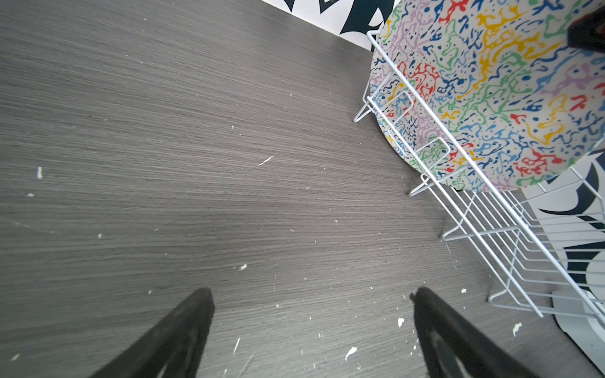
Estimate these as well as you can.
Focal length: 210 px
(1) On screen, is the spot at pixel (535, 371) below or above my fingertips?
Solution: below
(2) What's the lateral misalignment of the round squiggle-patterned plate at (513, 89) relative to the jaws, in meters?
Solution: right: 0.233
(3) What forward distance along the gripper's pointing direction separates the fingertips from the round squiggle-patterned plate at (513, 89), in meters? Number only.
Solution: 0.192
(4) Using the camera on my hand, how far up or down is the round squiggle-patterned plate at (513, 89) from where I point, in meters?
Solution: up: 0.066
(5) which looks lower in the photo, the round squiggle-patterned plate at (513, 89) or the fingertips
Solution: the fingertips
